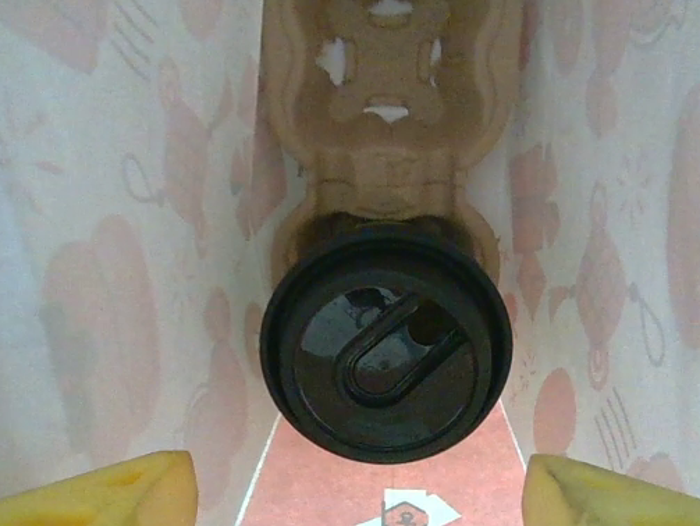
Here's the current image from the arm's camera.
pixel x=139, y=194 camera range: 13.3cm.
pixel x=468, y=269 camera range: 17.9cm.
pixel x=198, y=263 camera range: 16.8cm.
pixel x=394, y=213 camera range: 25.2cm.
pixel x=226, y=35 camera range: 19.3cm.
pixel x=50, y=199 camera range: 9.9cm.
